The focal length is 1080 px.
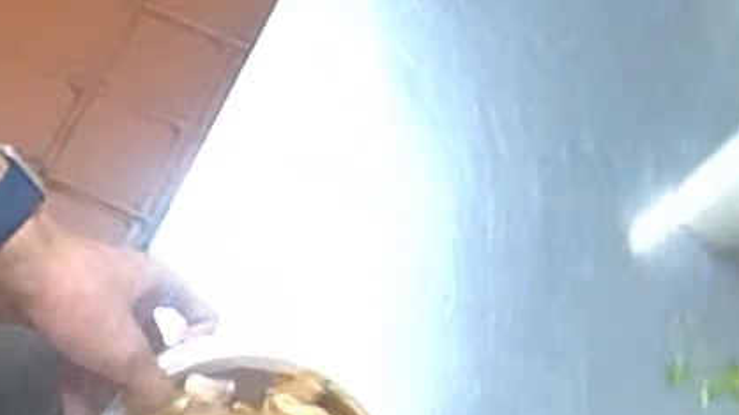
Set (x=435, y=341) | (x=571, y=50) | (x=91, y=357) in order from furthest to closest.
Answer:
1. (x=571, y=50)
2. (x=435, y=341)
3. (x=91, y=357)

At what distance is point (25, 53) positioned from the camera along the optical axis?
4.876 feet

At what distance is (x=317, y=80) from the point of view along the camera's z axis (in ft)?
2.318

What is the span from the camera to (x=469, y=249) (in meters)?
0.681

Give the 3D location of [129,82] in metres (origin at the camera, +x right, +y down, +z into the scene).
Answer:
(-0.340, -0.178, 1.500)

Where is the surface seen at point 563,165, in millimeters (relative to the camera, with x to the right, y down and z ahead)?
(121, -27, 702)

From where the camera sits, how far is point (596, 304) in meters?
0.672

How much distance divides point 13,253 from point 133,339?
0.234 ft

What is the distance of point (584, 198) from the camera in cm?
69.6

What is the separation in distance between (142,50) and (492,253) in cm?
97.9

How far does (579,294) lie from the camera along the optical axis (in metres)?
0.675

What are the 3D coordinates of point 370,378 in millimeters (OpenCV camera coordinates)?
(0, 99, 634)

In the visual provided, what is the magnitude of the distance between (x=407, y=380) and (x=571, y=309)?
0.362 ft

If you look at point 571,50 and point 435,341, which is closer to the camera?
point 435,341

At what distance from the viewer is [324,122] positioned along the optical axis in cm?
70.0

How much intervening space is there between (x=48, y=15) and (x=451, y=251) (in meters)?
1.028

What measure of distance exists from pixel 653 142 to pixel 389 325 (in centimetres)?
20.8

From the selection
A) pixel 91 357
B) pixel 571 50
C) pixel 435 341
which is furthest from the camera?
pixel 571 50

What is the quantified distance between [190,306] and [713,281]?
32.4 cm

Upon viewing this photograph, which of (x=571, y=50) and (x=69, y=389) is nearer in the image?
(x=69, y=389)

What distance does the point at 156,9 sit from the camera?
1608 millimetres

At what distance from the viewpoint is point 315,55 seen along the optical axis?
708 mm
